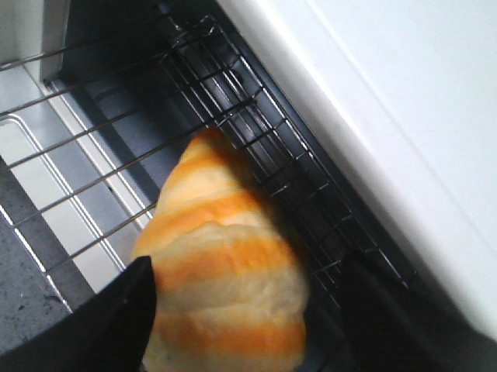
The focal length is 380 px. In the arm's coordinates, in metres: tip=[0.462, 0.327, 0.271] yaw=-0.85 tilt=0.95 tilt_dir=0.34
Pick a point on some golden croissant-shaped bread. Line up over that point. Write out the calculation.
Golden croissant-shaped bread: pixel (230, 278)
Where the gripper would land: (230, 291)
Offset right in the picture ≈ -0.001 m
Offset up in the picture ≈ 0.005 m
Picture right, in the arm's axes = (cos(yaw), sin(yaw)) = (cos(-0.85), sin(-0.85)) = (0.660, -0.751)
Picture up, in the arm's axes = (-sin(yaw), cos(yaw)) = (0.751, 0.660)
Move = offset right × picture right + offset up × picture up = -0.001 × (0.660, -0.751) + 0.005 × (0.751, 0.660) = (0.003, 0.004) m
New position = tip + move = (0.462, 0.327) + (0.003, 0.004) = (0.465, 0.331) m
Distance to move = √(0.003² + 0.004²) = 0.005 m
Lined up before the move (within 0.02 m)? 0.005 < 0.02, so yes
